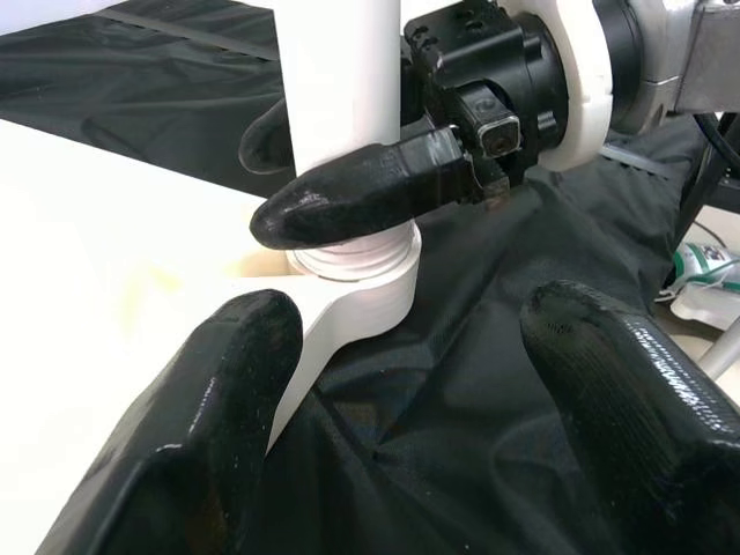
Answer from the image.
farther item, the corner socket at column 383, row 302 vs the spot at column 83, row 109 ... the spot at column 83, row 109
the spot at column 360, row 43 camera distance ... 5 inches
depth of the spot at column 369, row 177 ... 5 inches
